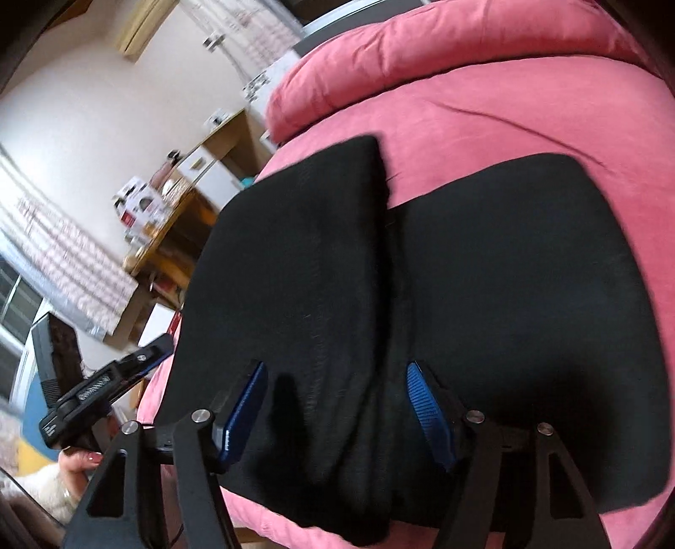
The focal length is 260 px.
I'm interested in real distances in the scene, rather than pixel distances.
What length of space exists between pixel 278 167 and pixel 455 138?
1.449 ft

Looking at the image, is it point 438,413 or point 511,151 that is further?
point 511,151

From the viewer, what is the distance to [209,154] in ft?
4.556

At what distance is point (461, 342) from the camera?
4.34 inches

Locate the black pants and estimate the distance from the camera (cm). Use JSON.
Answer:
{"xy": [484, 304], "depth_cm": 11.2}

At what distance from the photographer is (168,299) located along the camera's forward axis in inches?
50.80

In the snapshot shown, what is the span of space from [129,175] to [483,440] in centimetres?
217.6

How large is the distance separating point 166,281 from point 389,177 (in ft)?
4.695

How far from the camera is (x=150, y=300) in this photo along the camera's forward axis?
128.2cm

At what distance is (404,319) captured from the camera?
13.5 cm

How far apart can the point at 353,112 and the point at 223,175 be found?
4.230 ft

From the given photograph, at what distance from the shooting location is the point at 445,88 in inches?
12.34

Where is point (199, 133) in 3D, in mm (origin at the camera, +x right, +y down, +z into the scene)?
(-1242, -1477, 1814)

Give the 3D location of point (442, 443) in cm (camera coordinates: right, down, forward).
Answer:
(3.2, 4.4, 6.3)

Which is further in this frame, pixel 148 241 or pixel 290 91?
pixel 148 241

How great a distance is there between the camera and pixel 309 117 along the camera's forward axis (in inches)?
23.70

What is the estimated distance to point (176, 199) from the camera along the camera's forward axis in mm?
1161

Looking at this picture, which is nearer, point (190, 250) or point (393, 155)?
point (393, 155)
